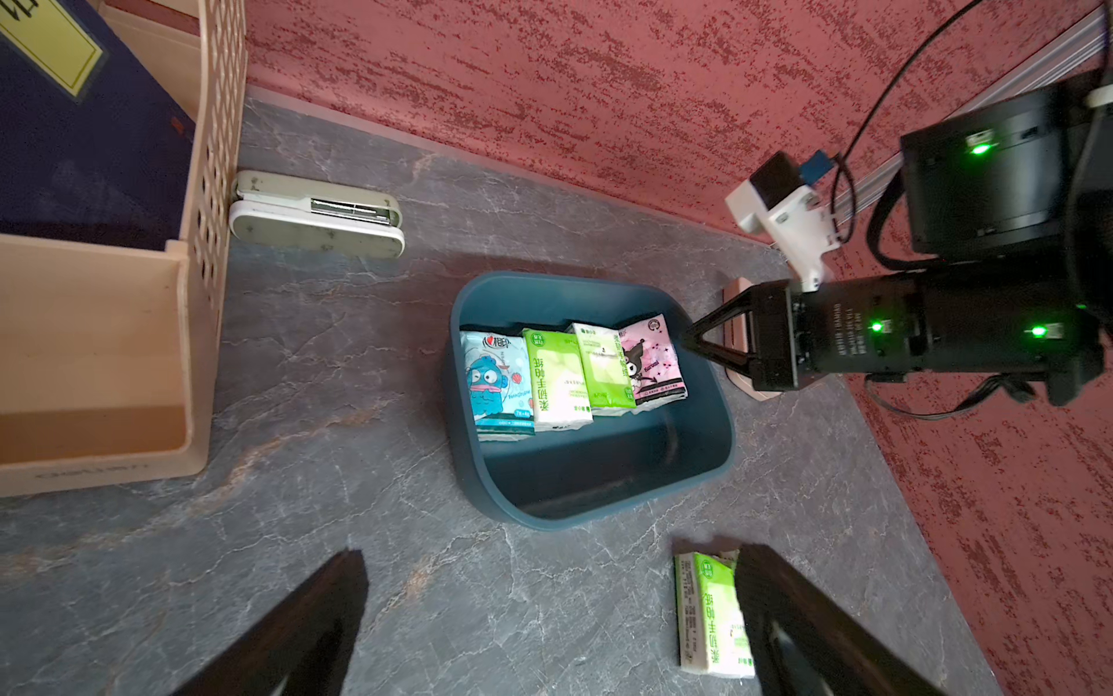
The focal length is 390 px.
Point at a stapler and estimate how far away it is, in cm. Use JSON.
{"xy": [316, 219], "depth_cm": 26.3}
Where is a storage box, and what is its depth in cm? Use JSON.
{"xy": [602, 488], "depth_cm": 31.9}
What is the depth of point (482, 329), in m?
0.315
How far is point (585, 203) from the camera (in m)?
0.484
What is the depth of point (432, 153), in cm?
38.5
